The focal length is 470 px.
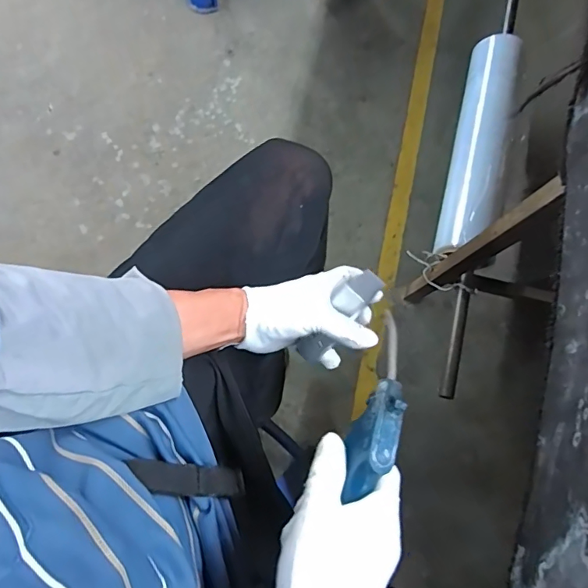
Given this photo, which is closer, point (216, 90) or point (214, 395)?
point (214, 395)

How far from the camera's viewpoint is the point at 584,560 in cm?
30.4

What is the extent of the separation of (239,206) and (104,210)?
0.682 metres

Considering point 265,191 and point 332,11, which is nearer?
point 265,191

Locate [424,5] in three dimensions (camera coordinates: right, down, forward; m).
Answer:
(0.292, -0.644, 1.059)

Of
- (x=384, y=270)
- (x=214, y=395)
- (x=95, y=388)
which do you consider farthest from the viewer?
(x=384, y=270)

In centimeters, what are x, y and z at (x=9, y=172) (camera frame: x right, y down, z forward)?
(-63.5, -27.1, 105.8)

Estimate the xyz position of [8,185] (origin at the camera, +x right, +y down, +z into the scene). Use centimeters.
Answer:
(-63.6, -24.1, 105.7)

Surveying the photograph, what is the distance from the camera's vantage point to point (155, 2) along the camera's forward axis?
1.110 m

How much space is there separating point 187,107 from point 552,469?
39.79 inches

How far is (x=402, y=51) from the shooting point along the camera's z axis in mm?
1074

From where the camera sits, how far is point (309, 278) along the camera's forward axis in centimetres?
48.5

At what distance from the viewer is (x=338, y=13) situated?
1088mm

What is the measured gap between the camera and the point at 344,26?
108.6cm

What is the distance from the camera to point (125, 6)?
1.107m

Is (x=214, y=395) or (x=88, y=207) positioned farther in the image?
(x=88, y=207)

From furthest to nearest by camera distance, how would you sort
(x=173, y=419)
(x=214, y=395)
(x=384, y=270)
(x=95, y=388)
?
(x=384, y=270)
(x=214, y=395)
(x=173, y=419)
(x=95, y=388)

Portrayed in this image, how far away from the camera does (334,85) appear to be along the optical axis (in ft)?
3.549

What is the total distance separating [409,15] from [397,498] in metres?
1.081

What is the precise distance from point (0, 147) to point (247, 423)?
3.186ft

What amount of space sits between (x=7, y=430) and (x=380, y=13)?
111.8 cm

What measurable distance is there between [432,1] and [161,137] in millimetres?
677

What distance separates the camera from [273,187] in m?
0.473
